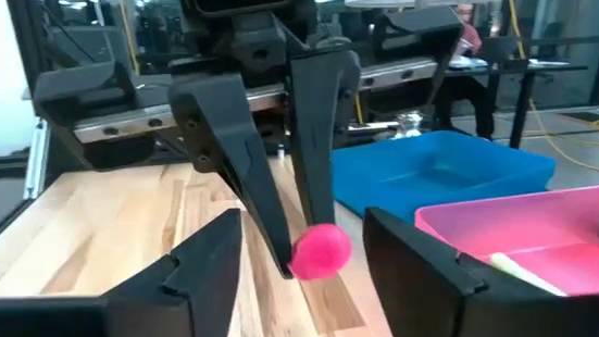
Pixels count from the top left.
* **distance from fingertips to the pink rectangular plastic tray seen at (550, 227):** 16.0 inches.
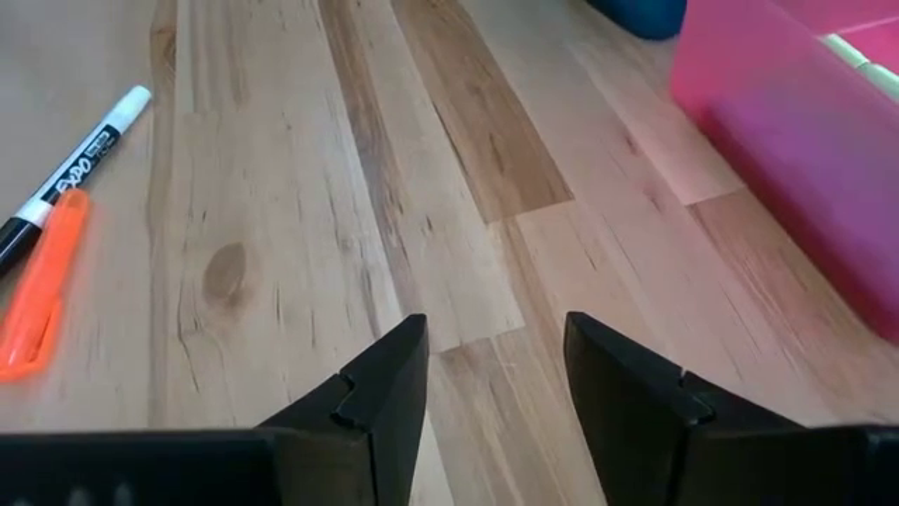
* **distance from fingertips to the orange marker seen at (30, 328):** 7.1 inches.
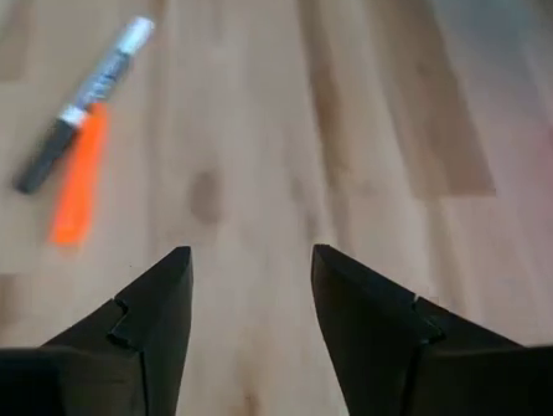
* **distance from fingertips to the orange marker:** 5.3 inches.
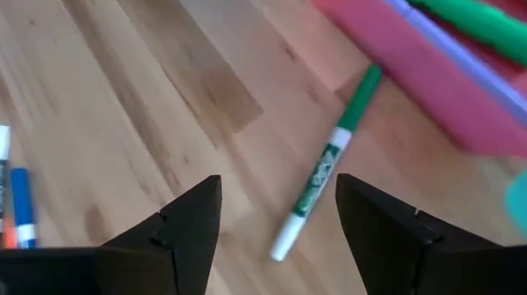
* **distance from fingertips to the blue marker seen at (18, 173):** 9.3 inches.
